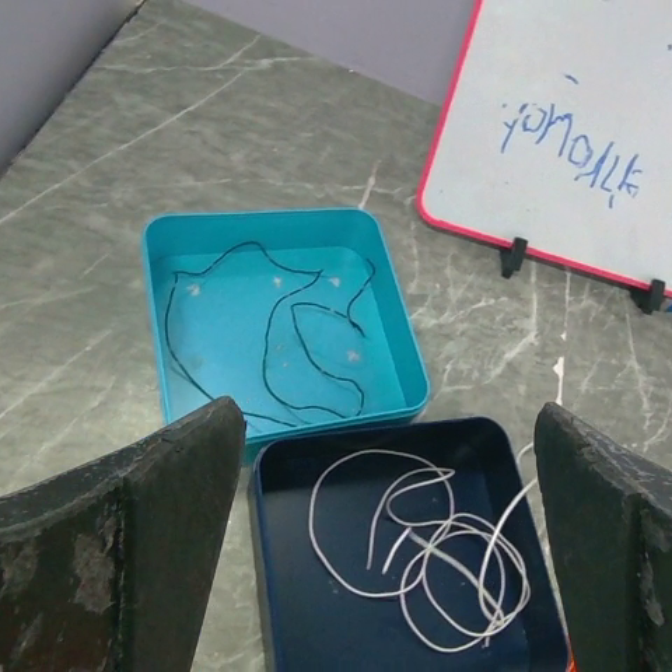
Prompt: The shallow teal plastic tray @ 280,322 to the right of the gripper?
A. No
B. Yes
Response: A.

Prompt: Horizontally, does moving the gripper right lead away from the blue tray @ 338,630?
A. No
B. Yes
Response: B.

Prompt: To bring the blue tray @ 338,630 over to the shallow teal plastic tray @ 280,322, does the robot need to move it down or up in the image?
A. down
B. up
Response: B.

